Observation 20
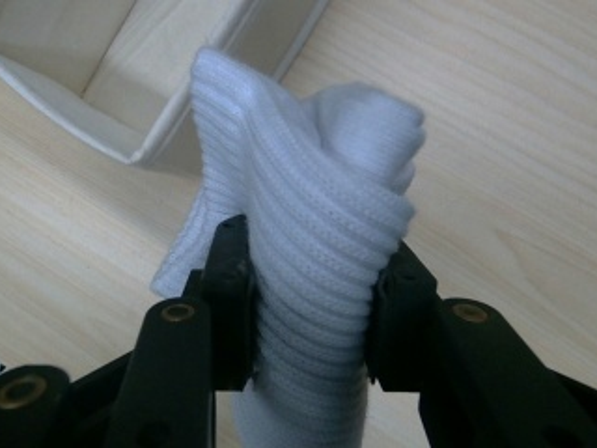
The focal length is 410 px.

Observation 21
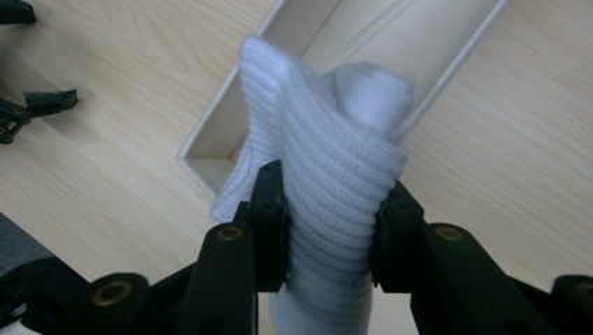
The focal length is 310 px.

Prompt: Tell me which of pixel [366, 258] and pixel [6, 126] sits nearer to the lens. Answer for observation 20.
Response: pixel [366, 258]

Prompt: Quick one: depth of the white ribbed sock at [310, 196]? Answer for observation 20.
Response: 7.9 cm

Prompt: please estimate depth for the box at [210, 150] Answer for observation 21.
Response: 21.8 cm

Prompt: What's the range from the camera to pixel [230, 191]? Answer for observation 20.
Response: 10.6 cm

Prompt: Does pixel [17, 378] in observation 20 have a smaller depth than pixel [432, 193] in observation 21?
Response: yes

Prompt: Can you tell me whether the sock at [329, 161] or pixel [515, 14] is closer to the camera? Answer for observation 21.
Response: the sock at [329, 161]

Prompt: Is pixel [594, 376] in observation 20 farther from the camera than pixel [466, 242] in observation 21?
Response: yes

